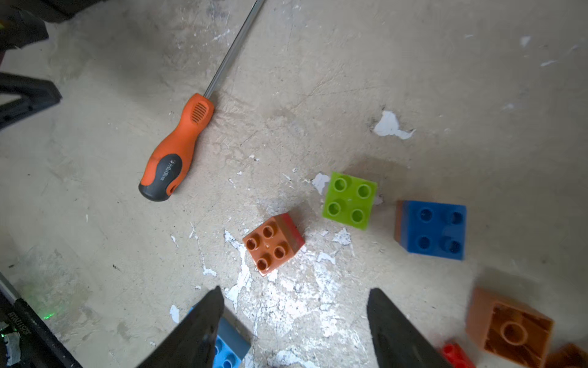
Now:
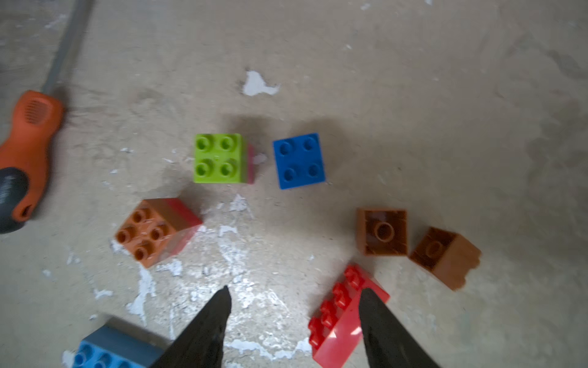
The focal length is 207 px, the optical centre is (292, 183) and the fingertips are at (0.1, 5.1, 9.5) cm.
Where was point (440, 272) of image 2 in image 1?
out of view
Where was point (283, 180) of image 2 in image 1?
[416, 245]
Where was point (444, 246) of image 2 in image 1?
out of view
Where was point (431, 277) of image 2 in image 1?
out of view
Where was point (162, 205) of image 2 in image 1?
[283, 224]
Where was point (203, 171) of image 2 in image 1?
[335, 211]
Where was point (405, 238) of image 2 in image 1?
[541, 352]
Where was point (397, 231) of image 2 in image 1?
[531, 339]
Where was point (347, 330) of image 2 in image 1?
out of view
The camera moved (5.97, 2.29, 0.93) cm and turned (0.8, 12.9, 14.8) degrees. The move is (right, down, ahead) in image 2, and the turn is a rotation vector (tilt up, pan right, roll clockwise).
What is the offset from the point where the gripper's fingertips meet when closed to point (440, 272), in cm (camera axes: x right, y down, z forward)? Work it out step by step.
Same point in image 1: out of view, so can't triangulate
Estimated depth ≈ 13.9 cm
Right of the camera ≈ 10.0 cm
Down from the camera ≈ 5.6 cm
Offset = (right, down, depth) − fingertips = (10.0, 5.6, 13.9) − (0.1, 5.1, 9.5) = (9.9, 0.5, 4.4) cm
Between the fingers? no
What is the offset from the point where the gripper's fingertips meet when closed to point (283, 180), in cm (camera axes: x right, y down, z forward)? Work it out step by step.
Same point in image 1: (416, 245)
Lens distortion: small
Corrected for the turn = (416, 245) rotated by (-0.8, -12.9, -14.8) degrees = (370, 217)
Disparity in x = 370 − 283 = 87 px
Pixels from centre = 370 − 292 = 78 px
Depth = (focal length × move right − pixels from centre × move ahead) ÷ disparity = (207 × 5.97 − 78 × 0.93) ÷ 87 = (1235.79 − 72.54) ÷ 87 = 1163.25 ÷ 87 = 13.4 cm
Right of the camera = (x − centre x) × depth ÷ focal length = (283 − 292) × 13.4 ÷ 207 = -0.6 cm
Down from the camera = (y − centre y) × depth ÷ focal length = (180 − 183) × 13.4 ÷ 207 = -0.2 cm
Offset = (right, down, depth) − fingertips = (-0.6, -0.2, 13.4) − (0.1, 5.1, 9.5) = (-0.7, -5.3, 3.9) cm
Between the fingers? no
